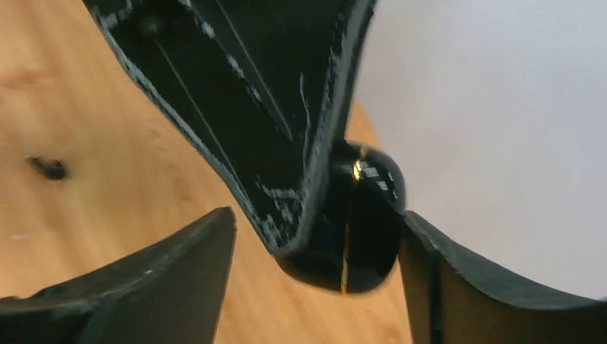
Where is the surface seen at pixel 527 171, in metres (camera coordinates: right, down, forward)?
(0.281, -0.001, 0.478)

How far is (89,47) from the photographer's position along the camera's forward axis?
0.411 metres

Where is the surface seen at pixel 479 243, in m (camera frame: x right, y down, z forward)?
(0.253, 0.102, 0.552)

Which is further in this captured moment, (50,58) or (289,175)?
(50,58)

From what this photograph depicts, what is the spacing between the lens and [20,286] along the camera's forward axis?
315 mm

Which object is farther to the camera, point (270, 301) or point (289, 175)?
point (270, 301)

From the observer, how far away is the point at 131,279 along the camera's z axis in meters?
0.084

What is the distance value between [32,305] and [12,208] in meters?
0.328

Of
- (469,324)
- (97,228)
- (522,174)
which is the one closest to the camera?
(469,324)

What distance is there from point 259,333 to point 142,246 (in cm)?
14.5

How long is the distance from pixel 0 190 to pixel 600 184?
22.99 inches

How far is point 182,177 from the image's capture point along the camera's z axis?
420 mm

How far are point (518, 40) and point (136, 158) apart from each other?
0.439 m

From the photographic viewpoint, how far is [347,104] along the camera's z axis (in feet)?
0.361

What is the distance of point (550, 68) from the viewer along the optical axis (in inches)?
16.88

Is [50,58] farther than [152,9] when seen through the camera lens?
Yes

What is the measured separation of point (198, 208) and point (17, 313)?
37.9 centimetres

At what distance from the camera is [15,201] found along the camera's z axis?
33.2 centimetres

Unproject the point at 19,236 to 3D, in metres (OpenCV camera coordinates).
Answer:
(-0.222, 0.051, 0.326)

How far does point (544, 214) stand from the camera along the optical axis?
0.477 meters

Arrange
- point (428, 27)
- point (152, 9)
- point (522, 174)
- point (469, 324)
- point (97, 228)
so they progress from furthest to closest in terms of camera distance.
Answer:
point (428, 27) → point (522, 174) → point (97, 228) → point (152, 9) → point (469, 324)

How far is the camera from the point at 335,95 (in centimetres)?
10.4
